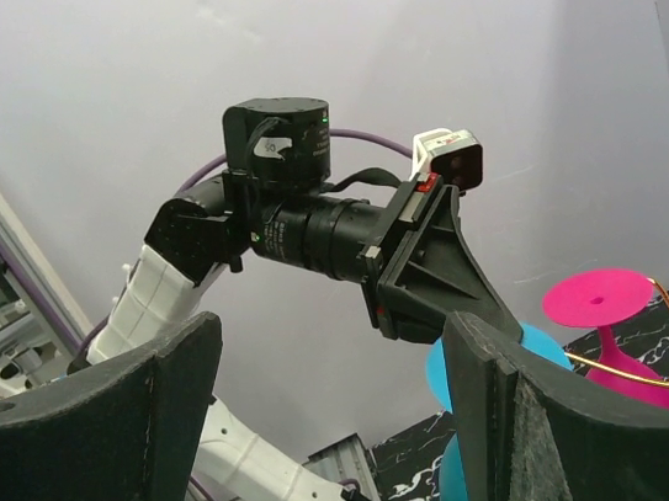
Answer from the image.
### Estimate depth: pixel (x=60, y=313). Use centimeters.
71.1 centimeters

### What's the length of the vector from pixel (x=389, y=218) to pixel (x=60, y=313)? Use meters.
0.603 meters

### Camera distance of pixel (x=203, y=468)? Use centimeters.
50.6 centimeters

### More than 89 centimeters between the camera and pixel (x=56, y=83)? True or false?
False

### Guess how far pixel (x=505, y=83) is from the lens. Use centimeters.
74.9 centimeters

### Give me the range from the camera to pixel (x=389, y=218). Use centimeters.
30.3 centimeters

